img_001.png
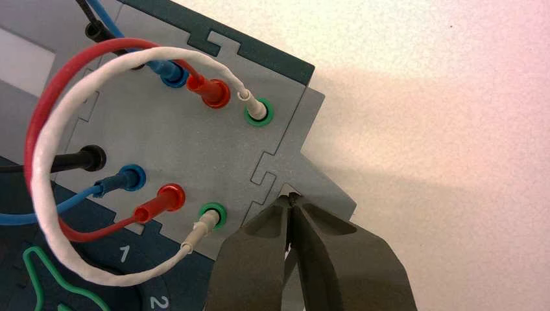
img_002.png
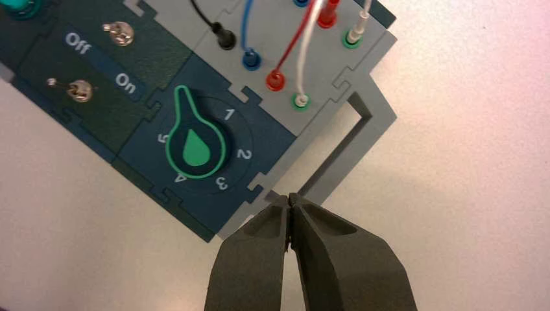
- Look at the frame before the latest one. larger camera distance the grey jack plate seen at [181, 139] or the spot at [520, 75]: The spot at [520, 75]
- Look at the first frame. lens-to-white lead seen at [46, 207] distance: 2.5 inches
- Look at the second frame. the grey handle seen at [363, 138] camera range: 8.1 inches
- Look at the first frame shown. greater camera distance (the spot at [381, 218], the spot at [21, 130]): The spot at [381, 218]
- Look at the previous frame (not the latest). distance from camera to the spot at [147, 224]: 5.7 inches
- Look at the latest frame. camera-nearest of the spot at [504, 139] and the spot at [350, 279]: The spot at [350, 279]
